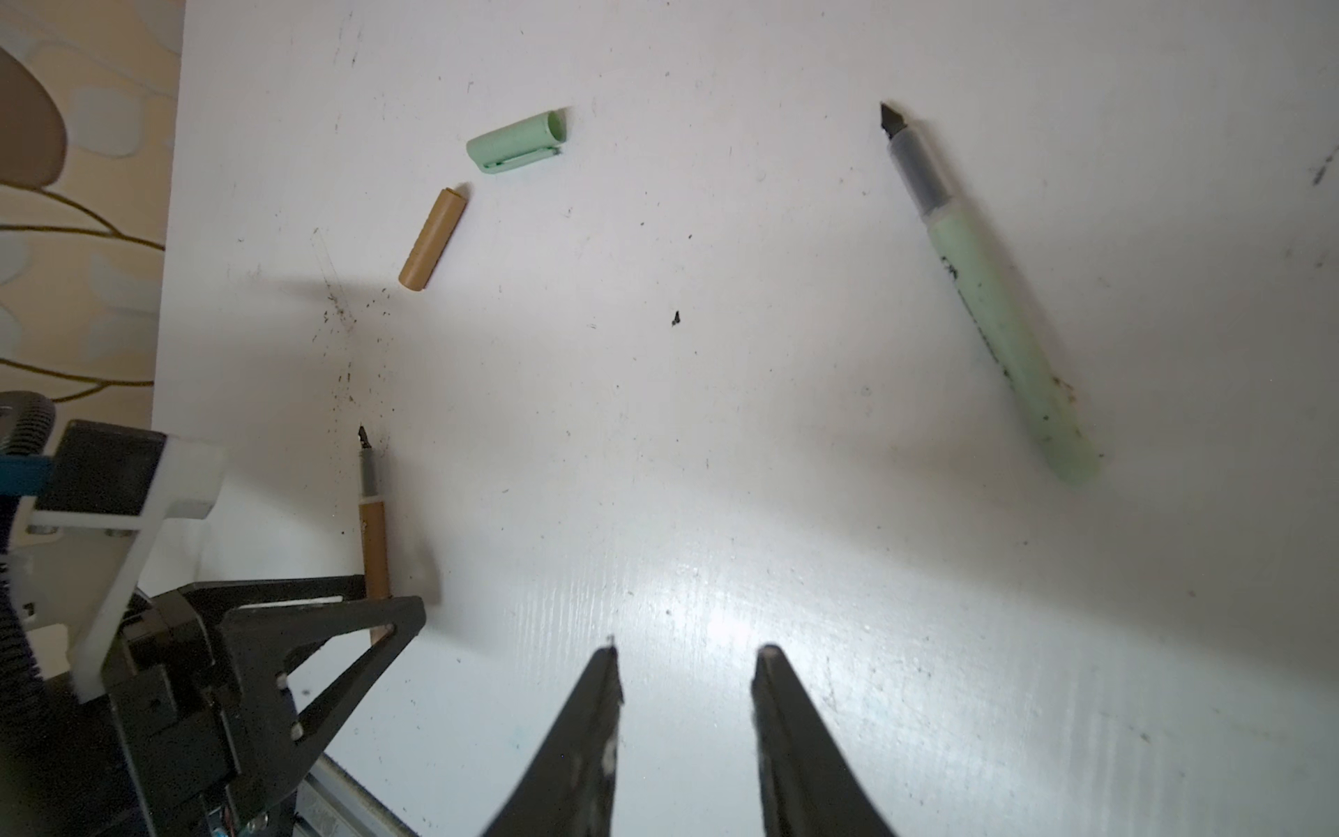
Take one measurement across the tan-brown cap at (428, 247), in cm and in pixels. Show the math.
True span ≈ 5.9 cm
Edges: (409, 289), (457, 190)
Apparent span = √((457 − 409)² + (289 − 190)²) = 110 px
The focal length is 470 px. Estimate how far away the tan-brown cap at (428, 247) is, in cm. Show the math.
Depth = focal length × true span / apparent span = 470 × 5.9 / 110 = 25.2 cm
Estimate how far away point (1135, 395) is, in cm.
12.8
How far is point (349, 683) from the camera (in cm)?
21.4
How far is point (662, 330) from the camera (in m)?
0.197
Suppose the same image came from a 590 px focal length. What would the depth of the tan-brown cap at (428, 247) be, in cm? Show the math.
Depth = focal length × true span / apparent span = 590 × 5.9 / 110 = 31.6 cm
